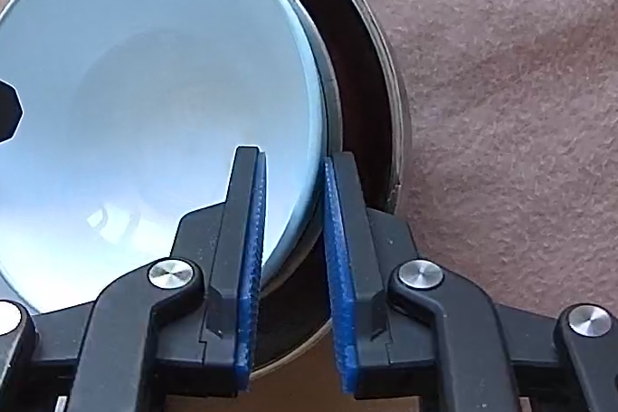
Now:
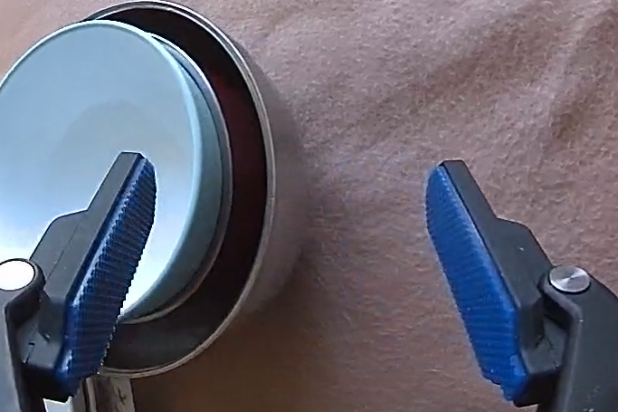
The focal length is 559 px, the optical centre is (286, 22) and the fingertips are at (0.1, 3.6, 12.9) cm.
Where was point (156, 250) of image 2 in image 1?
[268, 239]
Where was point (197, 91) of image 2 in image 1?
[304, 33]
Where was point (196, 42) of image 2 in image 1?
out of view
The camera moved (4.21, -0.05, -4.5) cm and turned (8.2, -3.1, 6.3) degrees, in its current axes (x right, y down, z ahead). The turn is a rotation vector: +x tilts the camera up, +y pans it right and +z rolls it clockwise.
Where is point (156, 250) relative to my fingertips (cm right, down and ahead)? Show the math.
Same point in image 1: (268, 239)
Lens distortion: noticeable, but triangulation still works here
With the camera's turn undone = (268, 239) rotated by (-8.2, 3.1, -6.3) degrees = (328, 336)
Shift in x = 328 - 156 = 172 px
Pixels from centre = 328 - 286 = 42 px
Depth = (focal length * move right - pixels from centre * move ahead) / shift = (559 * 4.21 - 42 * (-4.5)) / 172 = (2353.39 - (-189)) / 172 = 2542.39 / 172 = 14.8 cm
Right of the camera: about -3.7 cm
Down from the camera: about 6.5 cm
Offset = (right, down, depth) - fingertips = (-3.7, 6.5, 14.8) - (0.1, 3.6, 12.9) = (-3.8, 2.9, 1.9) cm
If I closed now, would that point be between the fingertips? no
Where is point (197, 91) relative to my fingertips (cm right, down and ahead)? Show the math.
Same point in image 1: (304, 33)
Lens distortion: small
With the camera's turn undone = (304, 33) rotated by (-8.2, 3.1, -6.3) degrees = (340, 110)
Shift in x = 340 - 197 = 143 px
Pixels from centre = 340 - 286 = 54 px
Depth = (focal length * move right - pixels from centre * move ahead) / shift = (559 * 4.21 - 54 * (-4.5)) / 143 = (2353.39 - (-243)) / 143 = 2596.39 / 143 = 18.2 cm
Right of the camera = (x - centre x) * depth / focal length = (197 - 286) * 18.2 / 559 = -2.9 cm
Down from the camera = (y - centre y) * depth / focal length = (91 - 22) * 18.2 / 559 = 2.2 cm
Offset = (right, down, depth) - fingertips = (-2.9, 2.2, 18.2) - (0.1, 3.6, 12.9) = (-3.0, -1.4, 5.3) cm
If I closed now, would that point be between the fingertips? no
